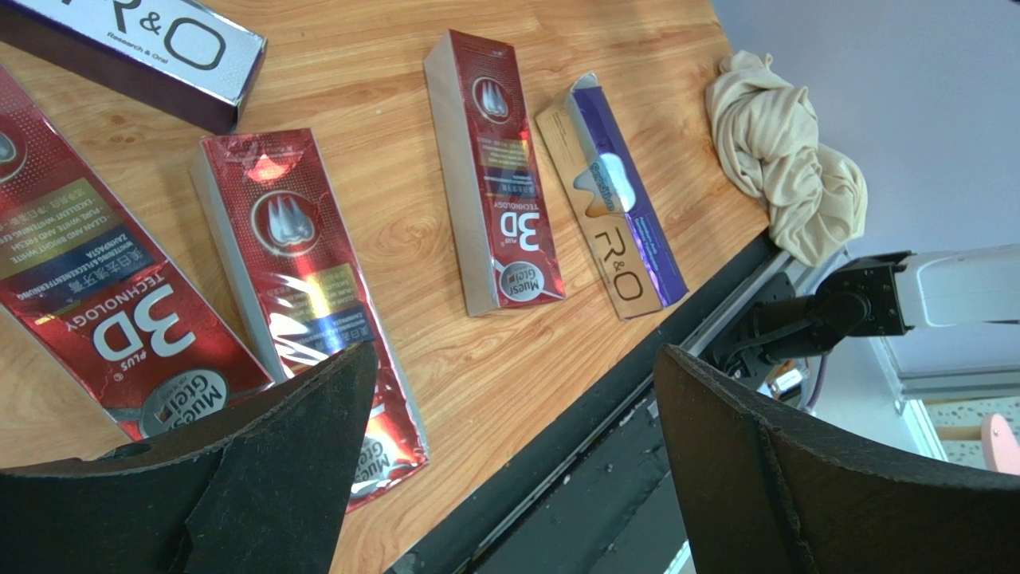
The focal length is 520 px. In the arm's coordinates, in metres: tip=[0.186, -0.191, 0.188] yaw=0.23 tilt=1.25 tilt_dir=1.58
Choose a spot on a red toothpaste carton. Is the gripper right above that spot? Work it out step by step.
Red toothpaste carton: at (104, 300)
Spot straight below the gripper: (335, 404)
Gap right in the image ≈ -0.110 m
Gap up in the image ≈ 0.032 m
Image right, in the arm's axes = (cos(yaw), sin(yaw)) = (cos(0.23), sin(0.23)) = (0.974, 0.228)
Image up, in the arm's axes = (-sin(yaw), cos(yaw)) = (-0.228, 0.974)
Move = gap right × image right + gap up × image up = -0.110 × (0.974, 0.228) + 0.032 × (-0.228, 0.974) = (-0.114, 0.006) m
New position = tip + move = (0.186, -0.191) + (-0.114, 0.006) = (0.072, -0.185) m
Length of the move = √((-0.114)² + 0.006²) = 0.114 m
Lined up (within 0.02 m)? 0.114 ≥ 0.02, so no
